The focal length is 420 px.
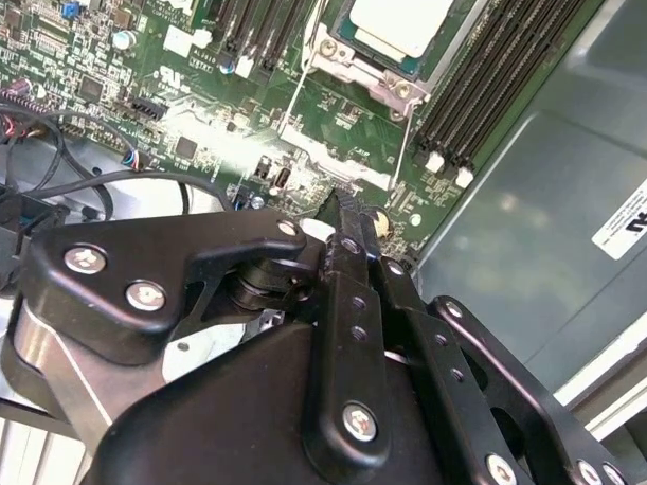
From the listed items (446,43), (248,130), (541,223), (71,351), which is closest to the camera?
(71,351)

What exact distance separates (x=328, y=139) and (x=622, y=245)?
0.154 metres

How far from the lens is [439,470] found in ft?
0.226

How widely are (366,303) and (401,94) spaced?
0.167 meters

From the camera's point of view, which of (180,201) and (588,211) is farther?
(180,201)

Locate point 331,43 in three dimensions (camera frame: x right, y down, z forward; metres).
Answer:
(0.004, -0.101, 0.214)

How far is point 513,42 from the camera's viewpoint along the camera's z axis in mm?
220

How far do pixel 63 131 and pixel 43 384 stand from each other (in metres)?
0.229

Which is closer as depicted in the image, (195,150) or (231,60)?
(231,60)

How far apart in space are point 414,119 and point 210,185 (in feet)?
0.409

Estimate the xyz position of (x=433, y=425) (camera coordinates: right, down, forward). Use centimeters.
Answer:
(2.0, 3.3, 7.6)

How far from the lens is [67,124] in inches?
9.38

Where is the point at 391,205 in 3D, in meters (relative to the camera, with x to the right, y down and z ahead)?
(0.043, -0.023, 0.268)

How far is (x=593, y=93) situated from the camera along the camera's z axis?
0.196 metres

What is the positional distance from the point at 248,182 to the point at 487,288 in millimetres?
149

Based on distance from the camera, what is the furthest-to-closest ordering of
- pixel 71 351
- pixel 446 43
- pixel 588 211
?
pixel 446 43
pixel 588 211
pixel 71 351

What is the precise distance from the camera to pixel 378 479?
0.062 metres

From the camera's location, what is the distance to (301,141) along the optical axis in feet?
0.805

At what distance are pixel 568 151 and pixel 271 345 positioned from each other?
0.598 feet

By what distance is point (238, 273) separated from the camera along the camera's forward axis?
0.109 metres

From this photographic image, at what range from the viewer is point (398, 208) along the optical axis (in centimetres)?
26.9

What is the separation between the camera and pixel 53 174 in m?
0.243

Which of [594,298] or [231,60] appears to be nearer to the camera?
[594,298]
